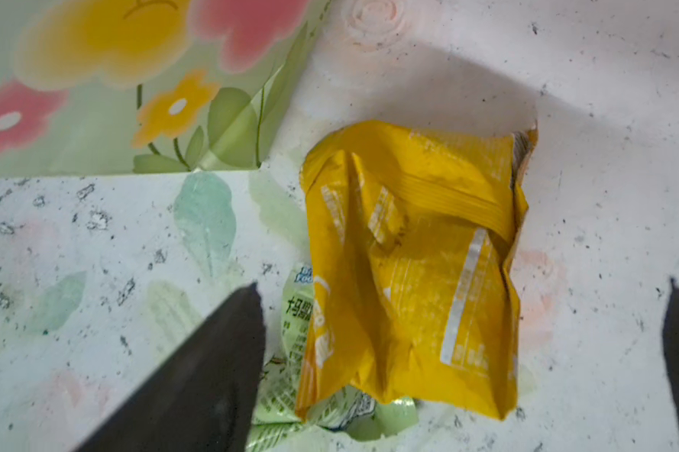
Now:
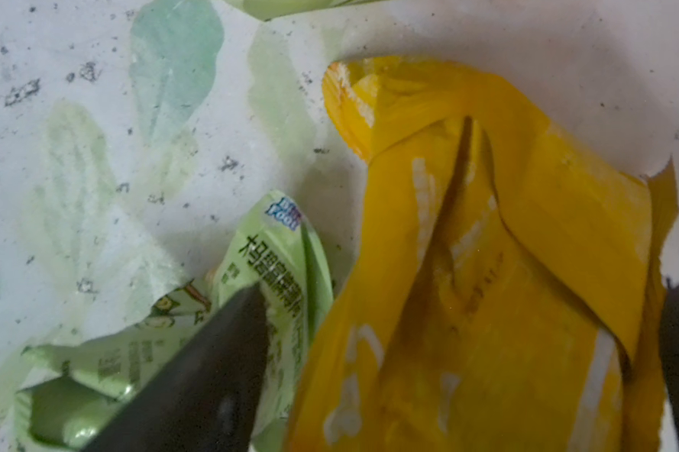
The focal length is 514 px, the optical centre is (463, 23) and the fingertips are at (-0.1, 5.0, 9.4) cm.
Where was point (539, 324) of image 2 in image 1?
[435, 241]
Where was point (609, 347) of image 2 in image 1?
[482, 235]
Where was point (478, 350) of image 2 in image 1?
[399, 265]
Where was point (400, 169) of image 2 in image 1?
[321, 193]
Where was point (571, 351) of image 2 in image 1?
[456, 246]
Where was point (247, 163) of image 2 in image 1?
[276, 261]
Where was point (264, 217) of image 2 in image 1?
[294, 284]
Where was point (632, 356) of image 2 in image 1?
[504, 235]
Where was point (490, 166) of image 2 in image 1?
[372, 171]
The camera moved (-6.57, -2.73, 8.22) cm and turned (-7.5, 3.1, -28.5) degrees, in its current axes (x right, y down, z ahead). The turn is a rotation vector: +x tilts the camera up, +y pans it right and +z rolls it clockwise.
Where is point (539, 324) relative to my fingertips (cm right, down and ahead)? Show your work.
Same point in image 1: (435, 241)
Lens distortion: small
With the camera's turn undone = (435, 241) rotated by (7.5, -3.1, 28.5) degrees = (328, 125)
Shift in x = 328 - 539 = -211 px
Pixels from centre = 328 - 463 = -135 px
Depth = (focal length × move right - pixels from centre × move ahead) / shift = (514 × (-6.57) - (-135) × 8.22) / (-211) = (-3376.98 - (-1109.7)) / (-211) = -2267.28 / (-211) = 10.7 cm
Right of the camera ≈ 1.6 cm
Down from the camera ≈ 5.8 cm
From the fingertips = (right, down, depth) - fingertips = (1.6, 5.8, 10.7) - (-0.1, 5.0, 9.4) = (1.7, 0.8, 1.3) cm
Is that point where the fingertips would close? maybe
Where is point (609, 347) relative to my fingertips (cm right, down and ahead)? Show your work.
Same point in image 1: (482, 235)
Lens distortion: small
With the camera's turn undone = (482, 235) rotated by (7.5, -3.1, 28.5) degrees = (372, 141)
Shift in x = 372 - 609 = -237 px
Pixels from centre = 372 - 463 = -91 px
Depth = (focal length × move right - pixels from centre × move ahead) / shift = (514 × (-6.57) - (-91) × 8.22) / (-237) = (-3376.98 - (-748.02)) / (-237) = -2628.96 / (-237) = 11.1 cm
Right of the camera ≈ 3.2 cm
Down from the camera ≈ 6.5 cm
From the fingertips = (right, down, depth) - fingertips = (3.2, 6.5, 11.1) - (-0.1, 5.0, 9.4) = (3.3, 1.5, 1.7) cm
Is that point where the fingertips would close? no
